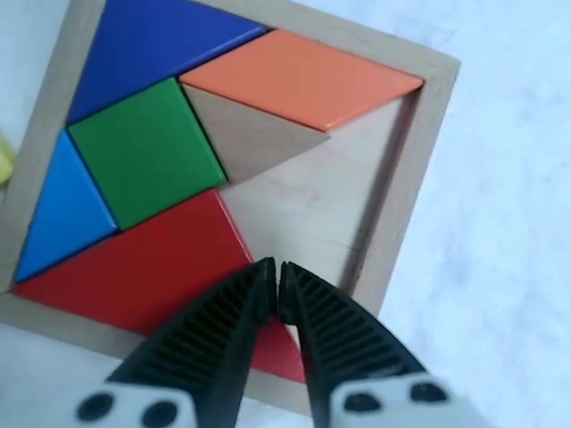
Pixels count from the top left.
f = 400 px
Query: depth of point (x=239, y=309)
Result: 0.109m
Query: depth of the plain wood-coloured triangle at (x=251, y=137)
Result: 0.140m
Query: depth of point (x=86, y=95)
Result: 0.137m
Query: depth of point (x=138, y=369)
Result: 0.086m
Query: depth of point (x=291, y=63)
Result: 0.141m
Query: depth of point (x=315, y=281)
Result: 0.118m
Query: Find the distance between point (x=478, y=18) and the camera.
Result: 0.147m
